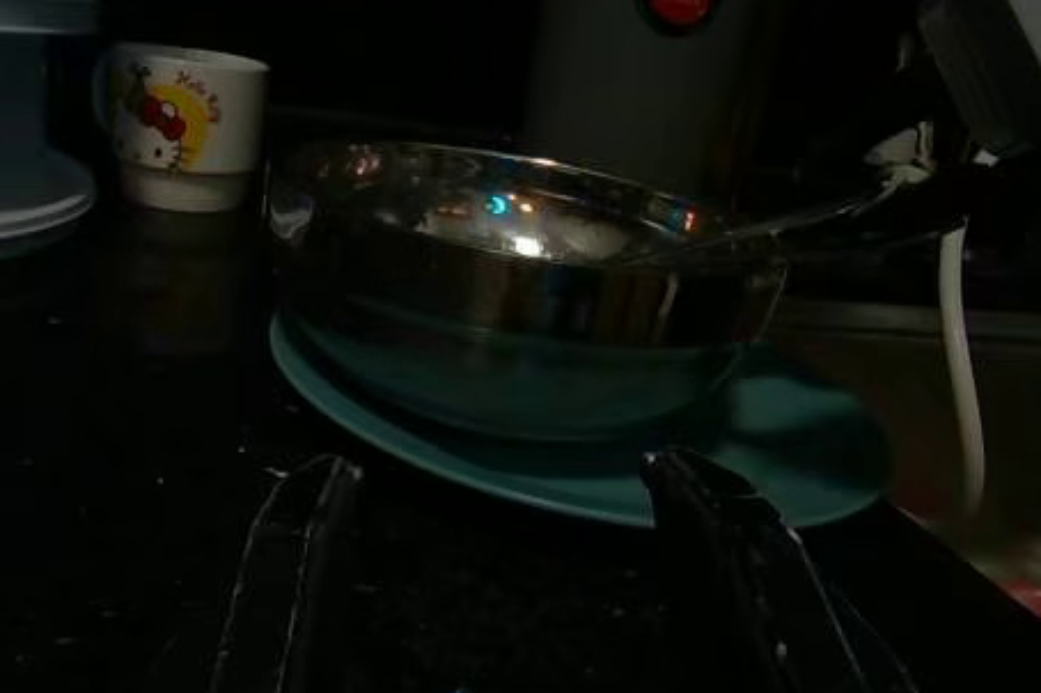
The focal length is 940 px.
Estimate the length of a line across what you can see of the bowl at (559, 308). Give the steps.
True span: about 14.6 cm
Endpoints: (271, 233), (737, 355)
Span in the image = sqrt((737 - 271)^2 + (355 - 233)^2) = 482 px
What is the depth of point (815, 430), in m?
0.330
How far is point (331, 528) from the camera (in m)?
0.094
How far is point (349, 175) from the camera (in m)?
0.343
